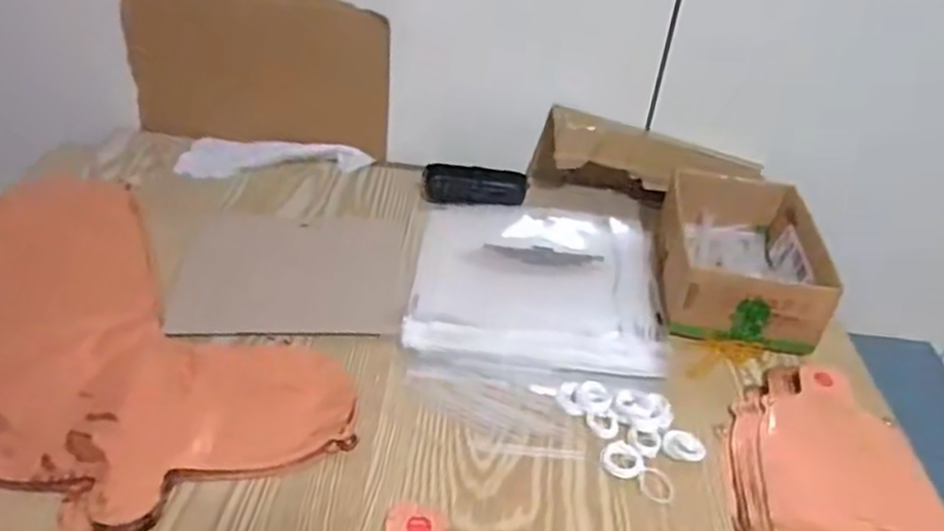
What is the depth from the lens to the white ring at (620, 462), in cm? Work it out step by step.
Opposite edges: (606, 446), (637, 477)
True size across the line of sight ≈ 3.0 cm
Size in the image = √((637 − 606)² + (477 − 446)²) = 44 px
Focal length ≈ 710 px
Distance from the camera = focal length × true size ÷ size in the image = 710 × 3.0 ÷ 44 = 48.4 cm
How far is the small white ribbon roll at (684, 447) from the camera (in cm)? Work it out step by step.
Opposite edges: (662, 443), (706, 450)
True size across the line of sight ≈ 3.2 cm
Size in the image = √((706 − 662)² + (450 − 443)²) = 45 px
Distance from the camera = focal length × true size ÷ size in the image = 710 × 3.2 ÷ 45 = 50.5 cm
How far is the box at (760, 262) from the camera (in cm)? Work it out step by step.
Opposite edges: (660, 276), (839, 276)
True size across the line of sight ≈ 16.4 cm
Size in the image = 839 − 660 = 179 px
Distance from the camera = focal length × true size ÷ size in the image = 710 × 16.4 ÷ 179 = 65.1 cm
